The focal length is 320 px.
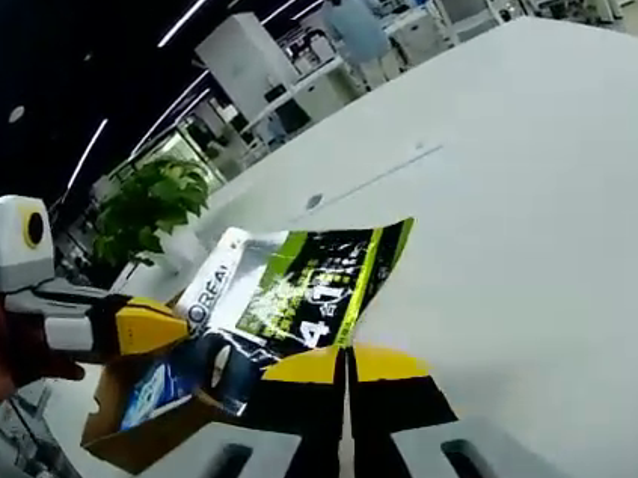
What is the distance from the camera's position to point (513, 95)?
1.280 ft

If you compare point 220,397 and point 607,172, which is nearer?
point 220,397

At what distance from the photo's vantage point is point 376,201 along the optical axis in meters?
0.43

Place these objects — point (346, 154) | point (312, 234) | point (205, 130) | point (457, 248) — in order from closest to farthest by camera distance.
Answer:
point (312, 234)
point (457, 248)
point (346, 154)
point (205, 130)

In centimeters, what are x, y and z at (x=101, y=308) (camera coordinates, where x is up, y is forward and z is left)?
(-4.8, 16.6, 13.9)

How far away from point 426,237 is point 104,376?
0.50m

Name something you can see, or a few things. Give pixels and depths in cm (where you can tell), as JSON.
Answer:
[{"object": "potted plant", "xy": [147, 198], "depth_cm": 68.3}, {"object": "box", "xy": [141, 441]}, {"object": "packet", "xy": [300, 290], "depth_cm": 17.2}]

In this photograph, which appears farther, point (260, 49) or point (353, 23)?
point (260, 49)

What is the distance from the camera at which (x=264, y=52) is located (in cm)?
472.0

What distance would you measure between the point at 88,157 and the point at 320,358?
271.12 inches

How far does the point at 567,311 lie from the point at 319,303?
0.550ft

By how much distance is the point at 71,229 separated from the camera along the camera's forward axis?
4983 millimetres

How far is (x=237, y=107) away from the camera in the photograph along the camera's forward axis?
534.7 cm

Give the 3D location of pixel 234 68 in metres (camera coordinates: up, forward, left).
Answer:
(2.953, 4.893, 1.552)

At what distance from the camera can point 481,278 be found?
0.774ft

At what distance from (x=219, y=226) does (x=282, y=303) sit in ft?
2.43

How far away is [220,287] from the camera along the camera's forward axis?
0.21 metres

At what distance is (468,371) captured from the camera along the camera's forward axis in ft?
0.62
